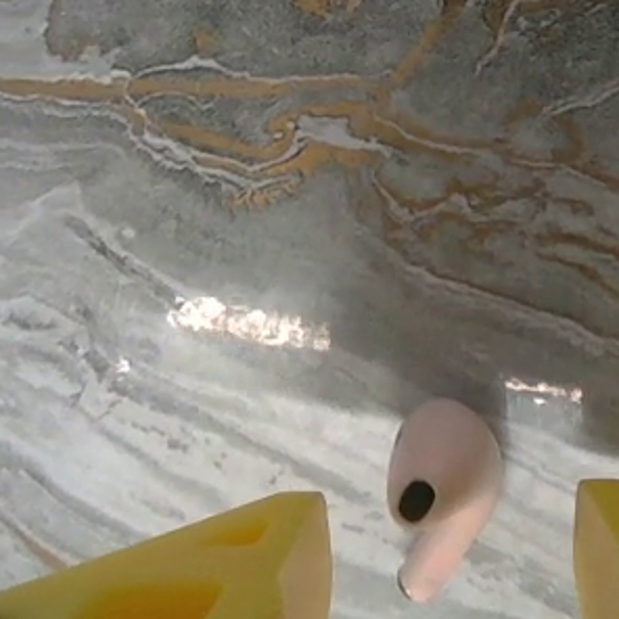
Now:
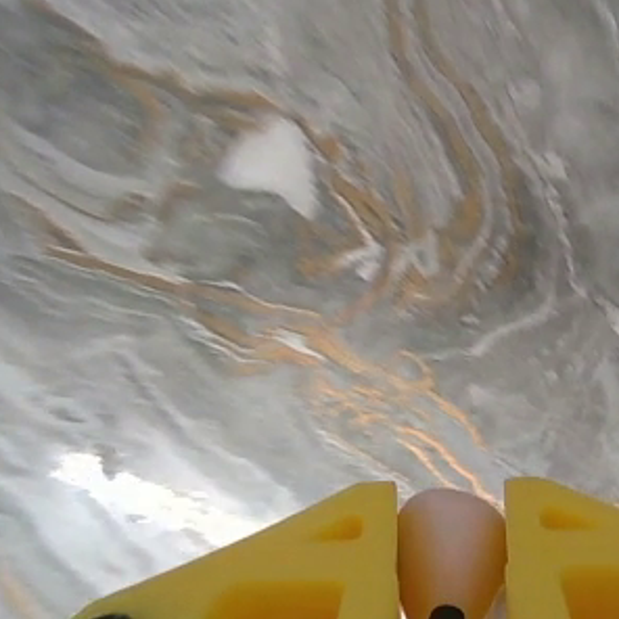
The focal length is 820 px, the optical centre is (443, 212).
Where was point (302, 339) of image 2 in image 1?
[342, 126]
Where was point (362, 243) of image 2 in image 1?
out of view
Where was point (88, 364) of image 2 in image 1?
[30, 242]
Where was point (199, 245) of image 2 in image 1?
[127, 7]
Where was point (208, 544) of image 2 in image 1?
[288, 461]
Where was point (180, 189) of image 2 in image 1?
out of view
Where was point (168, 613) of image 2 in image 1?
on the gripper
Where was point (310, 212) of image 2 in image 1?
out of view
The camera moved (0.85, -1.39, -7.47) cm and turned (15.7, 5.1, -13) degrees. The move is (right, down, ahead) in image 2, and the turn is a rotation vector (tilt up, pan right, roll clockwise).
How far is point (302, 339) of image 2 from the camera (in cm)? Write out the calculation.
Match in image 1: (342, 126)
Lens distortion: small
Corrected for the turn = (342, 126) rotated by (-15.7, -5.1, 13) degrees = (263, 321)
Shift in x = 263 − 302 = -39 px
Pixels from centre = 263 − 443 = -180 px
Depth = (focal length × move right − pixels from centre × move ahead) ÷ shift = (820 × 0.85 − (-180) × (-7.47)) ÷ (-39) = (697 − 1344.6) ÷ (-39) = -647.6 ÷ (-39) = 16.6 cm
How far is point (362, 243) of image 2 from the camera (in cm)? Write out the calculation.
Match in image 1: out of view, so can't triangulate
Estimated depth ≈ 16.8 cm
